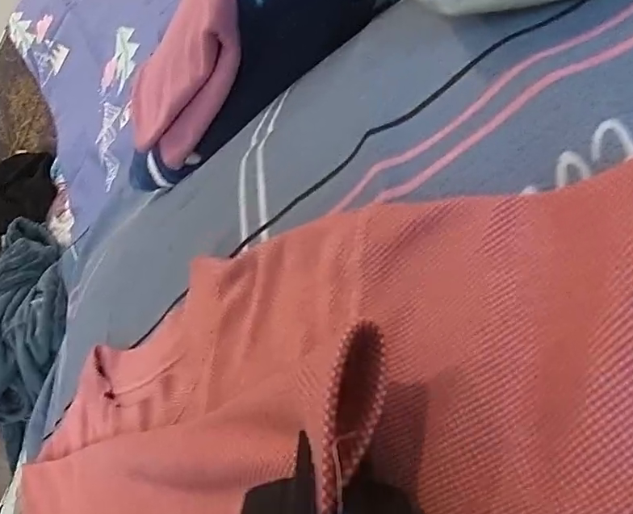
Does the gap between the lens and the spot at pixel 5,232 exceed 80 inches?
No.
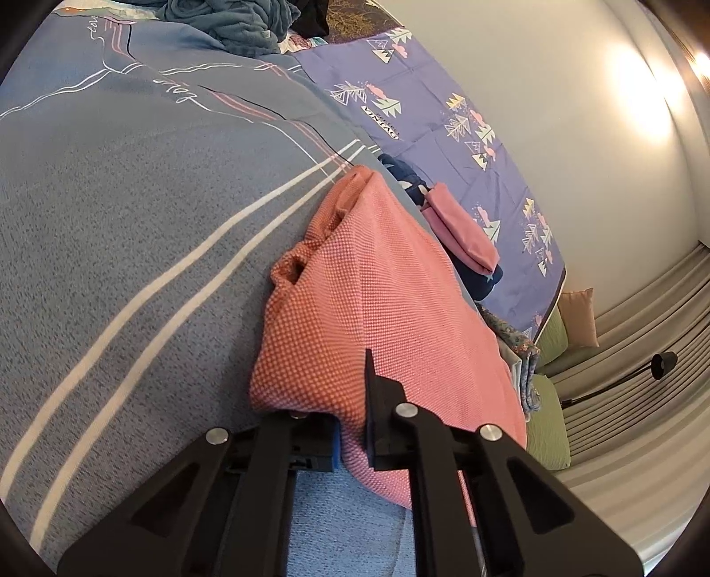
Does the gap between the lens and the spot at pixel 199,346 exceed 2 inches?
Yes.
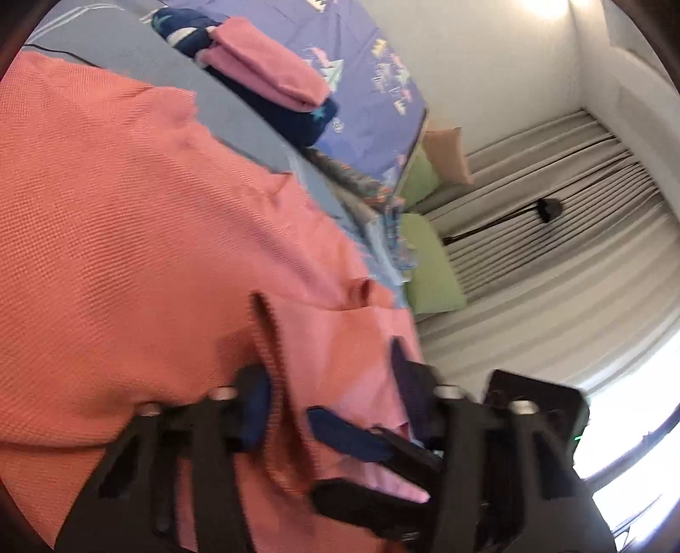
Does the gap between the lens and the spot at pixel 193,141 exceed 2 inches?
Yes.
